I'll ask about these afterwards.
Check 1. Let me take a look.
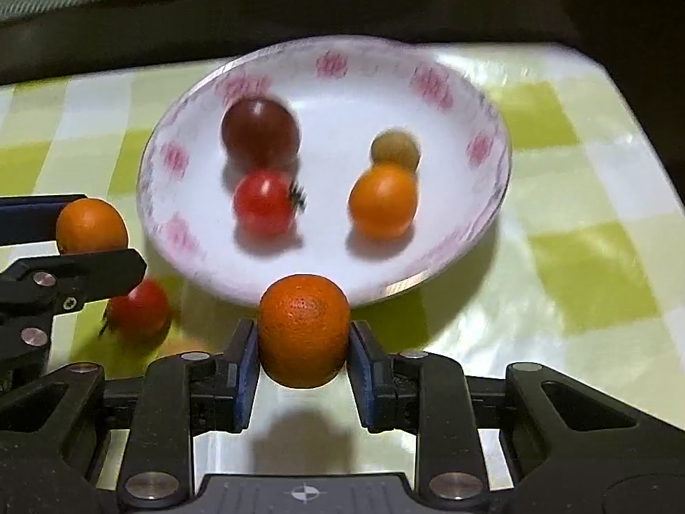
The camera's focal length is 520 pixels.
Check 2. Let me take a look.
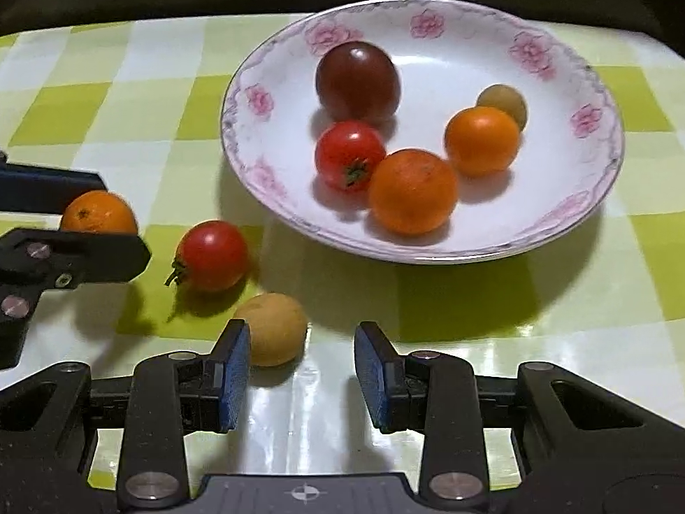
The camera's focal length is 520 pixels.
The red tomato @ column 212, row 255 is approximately 1.2 in in width.
